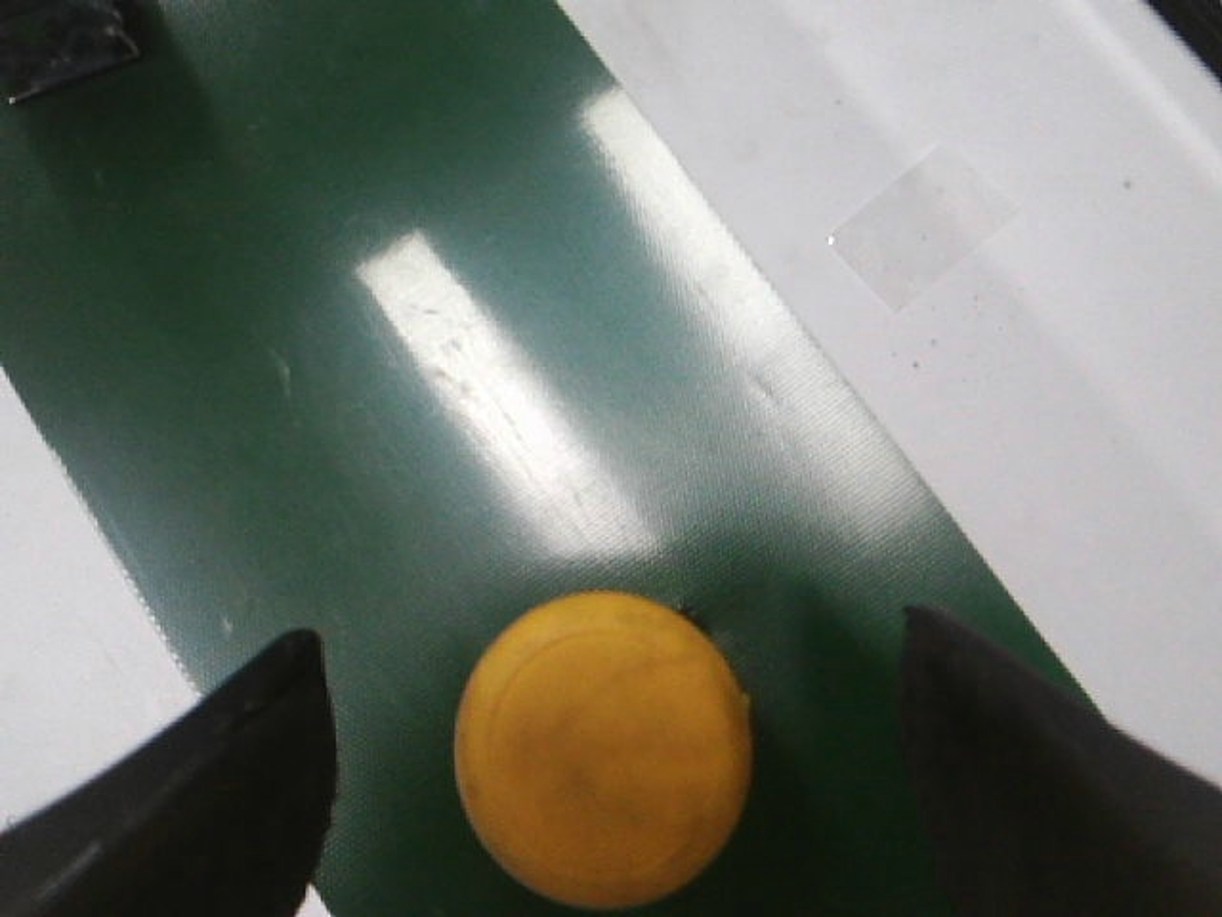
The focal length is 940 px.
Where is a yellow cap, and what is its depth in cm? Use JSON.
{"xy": [600, 747], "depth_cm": 13.3}
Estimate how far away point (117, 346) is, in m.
0.205
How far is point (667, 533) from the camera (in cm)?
19.5
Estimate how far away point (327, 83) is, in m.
0.217
